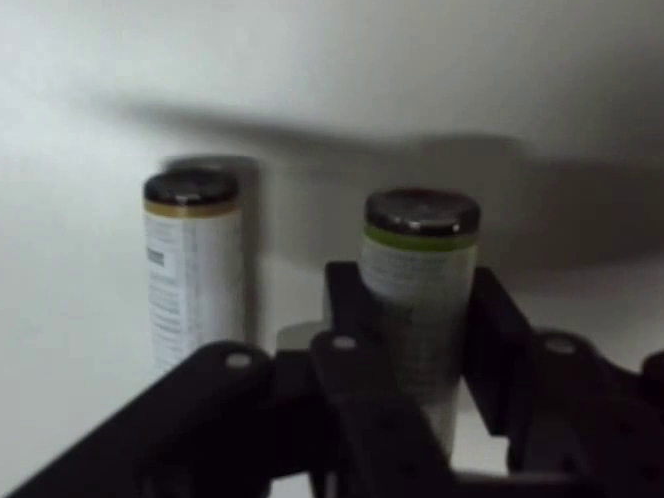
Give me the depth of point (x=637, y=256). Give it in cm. Roughly 20.6 centimeters
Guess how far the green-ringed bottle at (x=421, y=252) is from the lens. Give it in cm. Roughly 15.3 centimeters
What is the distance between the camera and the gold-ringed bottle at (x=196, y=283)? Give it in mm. Roughly 177 millimeters
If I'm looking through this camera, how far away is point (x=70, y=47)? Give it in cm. Roughly 17.9 centimeters
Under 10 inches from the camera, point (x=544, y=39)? Yes
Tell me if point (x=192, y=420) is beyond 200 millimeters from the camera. No
